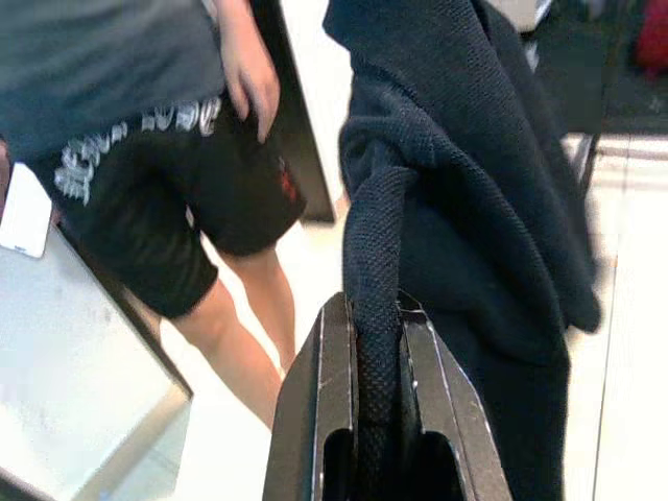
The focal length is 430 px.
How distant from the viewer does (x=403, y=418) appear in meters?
0.073

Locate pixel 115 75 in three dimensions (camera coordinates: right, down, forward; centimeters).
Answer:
(-26.1, -20.4, 49.8)

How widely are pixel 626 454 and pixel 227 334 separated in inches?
31.25

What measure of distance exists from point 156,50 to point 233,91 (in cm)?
10.8

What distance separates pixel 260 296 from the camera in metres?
0.825

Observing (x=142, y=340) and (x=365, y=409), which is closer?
(x=365, y=409)

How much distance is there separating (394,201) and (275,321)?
2.600ft

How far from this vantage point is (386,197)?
0.095 metres

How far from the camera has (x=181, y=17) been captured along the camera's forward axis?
1.702ft

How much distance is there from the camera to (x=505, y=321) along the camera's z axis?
0.118m

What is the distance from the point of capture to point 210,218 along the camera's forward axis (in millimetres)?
651

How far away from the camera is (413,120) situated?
0.105 meters

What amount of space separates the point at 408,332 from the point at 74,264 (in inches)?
36.78

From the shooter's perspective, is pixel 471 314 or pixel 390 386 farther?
pixel 471 314

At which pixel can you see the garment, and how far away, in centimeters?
(378, 346), 8.1 centimeters

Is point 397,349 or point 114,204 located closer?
point 397,349

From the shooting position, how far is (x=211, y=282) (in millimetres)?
685

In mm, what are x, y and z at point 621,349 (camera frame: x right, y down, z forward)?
(666, 235, 998)
